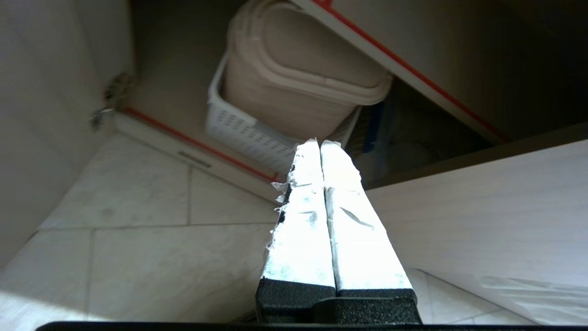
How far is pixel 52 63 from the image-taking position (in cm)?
32.1

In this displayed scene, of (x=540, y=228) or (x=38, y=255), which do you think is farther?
(x=38, y=255)

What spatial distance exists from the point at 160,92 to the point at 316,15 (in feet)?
1.40

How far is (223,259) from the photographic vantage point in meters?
0.70

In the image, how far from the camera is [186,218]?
683 mm

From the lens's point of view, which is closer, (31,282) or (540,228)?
(540,228)

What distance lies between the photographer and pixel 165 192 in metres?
0.68

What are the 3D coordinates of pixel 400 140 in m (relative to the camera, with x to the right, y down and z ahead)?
(0.221, -0.059, 0.603)

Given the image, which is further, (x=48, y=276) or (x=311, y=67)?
(x=48, y=276)

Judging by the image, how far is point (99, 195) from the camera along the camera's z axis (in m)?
0.62

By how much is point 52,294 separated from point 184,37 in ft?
1.94

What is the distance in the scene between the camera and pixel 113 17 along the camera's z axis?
15.43 inches

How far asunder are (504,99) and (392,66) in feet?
0.72

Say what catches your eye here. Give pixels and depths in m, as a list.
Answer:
- white perforated basket (243, 135): 0.563 m
- beige lidded bin (298, 82): 0.408 m

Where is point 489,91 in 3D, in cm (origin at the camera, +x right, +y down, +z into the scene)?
(28.7, -11.4, 42.7)

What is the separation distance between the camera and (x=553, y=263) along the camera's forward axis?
421 mm

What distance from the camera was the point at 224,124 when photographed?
54.9cm

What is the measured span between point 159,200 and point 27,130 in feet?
1.12
